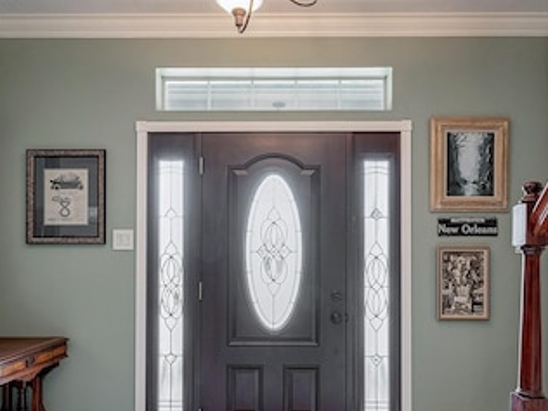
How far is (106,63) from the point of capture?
3.58m

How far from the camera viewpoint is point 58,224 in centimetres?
346

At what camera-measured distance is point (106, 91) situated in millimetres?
3558

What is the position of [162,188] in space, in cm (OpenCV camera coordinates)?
(-74, -10, 349)

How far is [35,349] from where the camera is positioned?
2986mm

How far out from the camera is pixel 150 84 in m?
3.55

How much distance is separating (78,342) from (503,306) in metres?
2.80

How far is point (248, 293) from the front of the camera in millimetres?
3388

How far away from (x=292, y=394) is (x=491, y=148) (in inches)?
81.8

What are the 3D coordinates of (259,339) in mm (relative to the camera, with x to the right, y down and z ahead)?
(-95, 882, 3351)

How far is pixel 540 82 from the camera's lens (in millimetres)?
3479

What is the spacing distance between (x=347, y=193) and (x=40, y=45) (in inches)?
88.8

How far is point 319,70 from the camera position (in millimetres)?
3551

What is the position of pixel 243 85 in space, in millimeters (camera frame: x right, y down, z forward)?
(-200, -791, 3602)

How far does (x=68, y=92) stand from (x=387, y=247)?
234cm

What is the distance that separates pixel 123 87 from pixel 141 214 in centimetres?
85

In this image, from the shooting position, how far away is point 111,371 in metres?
3.36

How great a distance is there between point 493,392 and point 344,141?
191cm
